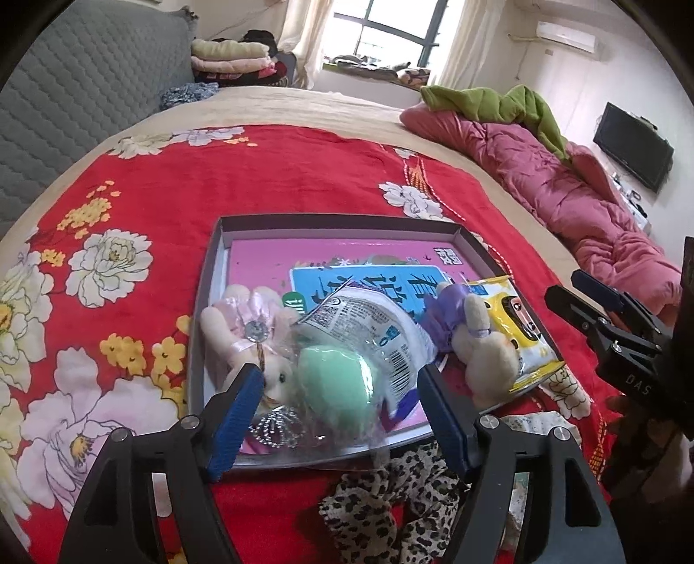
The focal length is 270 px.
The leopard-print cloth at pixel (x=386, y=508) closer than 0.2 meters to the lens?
Yes.
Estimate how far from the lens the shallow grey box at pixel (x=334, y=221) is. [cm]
28.1 centimeters.
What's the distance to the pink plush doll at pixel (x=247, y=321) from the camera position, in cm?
16.2 centimeters.
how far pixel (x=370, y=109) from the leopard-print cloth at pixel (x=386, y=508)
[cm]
141.4 centimeters.
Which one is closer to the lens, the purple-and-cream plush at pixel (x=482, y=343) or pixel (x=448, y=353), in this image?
The purple-and-cream plush at pixel (x=482, y=343).
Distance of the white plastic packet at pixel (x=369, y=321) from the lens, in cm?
16.0 centimeters.
